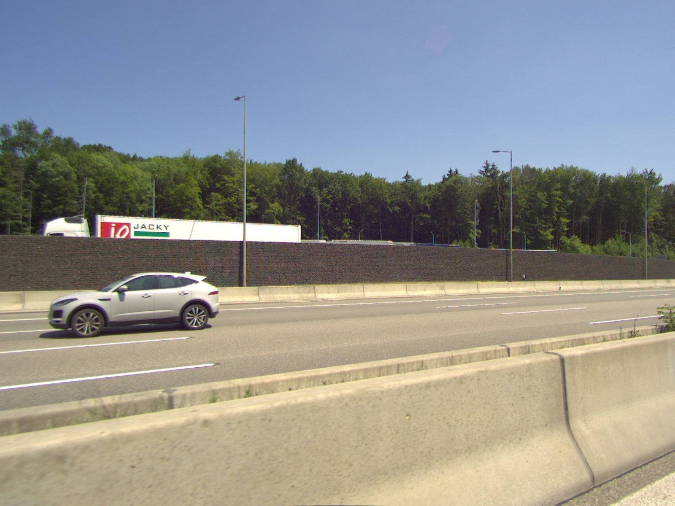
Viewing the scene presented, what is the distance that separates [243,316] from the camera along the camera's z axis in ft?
42.2

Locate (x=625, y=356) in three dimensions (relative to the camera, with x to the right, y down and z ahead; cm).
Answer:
(237, 82, 339)

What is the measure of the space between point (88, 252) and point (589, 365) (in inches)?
977

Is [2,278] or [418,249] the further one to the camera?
[418,249]

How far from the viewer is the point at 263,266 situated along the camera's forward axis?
27501 millimetres

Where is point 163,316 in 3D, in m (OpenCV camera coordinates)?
(-4.87, 1.70, 11.68)

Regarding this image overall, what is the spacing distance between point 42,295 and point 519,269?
3808 centimetres

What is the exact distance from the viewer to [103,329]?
11791mm

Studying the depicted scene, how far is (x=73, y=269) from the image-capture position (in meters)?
22.3

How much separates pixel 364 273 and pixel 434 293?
5.69 metres

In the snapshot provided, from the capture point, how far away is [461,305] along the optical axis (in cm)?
1852

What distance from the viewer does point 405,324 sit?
12.5 meters

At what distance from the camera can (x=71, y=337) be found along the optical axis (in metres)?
10.3

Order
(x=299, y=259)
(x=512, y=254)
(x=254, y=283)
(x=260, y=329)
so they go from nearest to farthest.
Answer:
(x=260, y=329), (x=254, y=283), (x=299, y=259), (x=512, y=254)

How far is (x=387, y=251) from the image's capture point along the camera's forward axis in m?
32.7

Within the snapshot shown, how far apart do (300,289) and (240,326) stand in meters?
12.5

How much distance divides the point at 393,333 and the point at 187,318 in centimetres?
598

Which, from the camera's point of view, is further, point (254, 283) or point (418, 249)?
point (418, 249)

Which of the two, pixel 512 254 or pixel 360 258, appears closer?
pixel 360 258

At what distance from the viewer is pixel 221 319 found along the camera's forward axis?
547 inches

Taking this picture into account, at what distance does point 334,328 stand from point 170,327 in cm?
470

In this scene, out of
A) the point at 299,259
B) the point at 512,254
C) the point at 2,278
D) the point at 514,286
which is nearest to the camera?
the point at 2,278

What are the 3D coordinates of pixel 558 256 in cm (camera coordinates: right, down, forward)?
(2356, 34, 4399)
